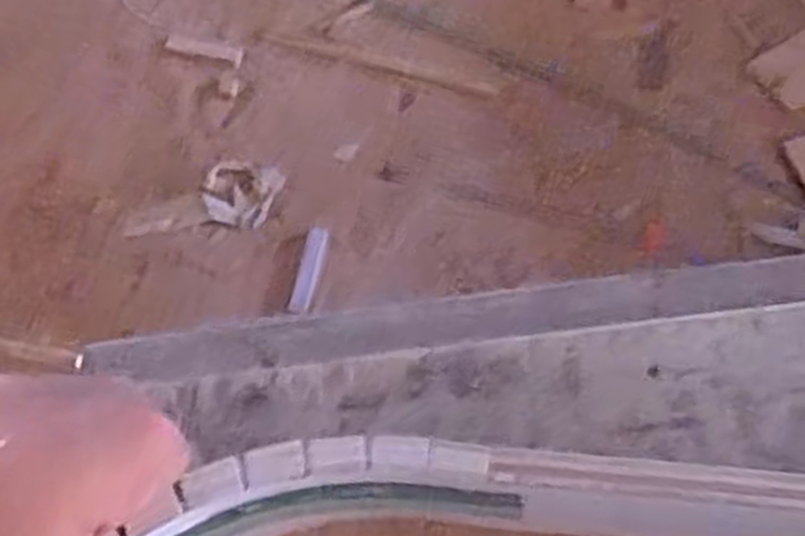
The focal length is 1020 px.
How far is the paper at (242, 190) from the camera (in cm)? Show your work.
Edges: (199, 188), (283, 188)
Physical span ≈ 12.1 cm
Span in the image = 283 − 199 = 84 px
Depth = focal length × physical span ÷ span in the image = 1020 × 12.1 ÷ 84 = 146.9 cm
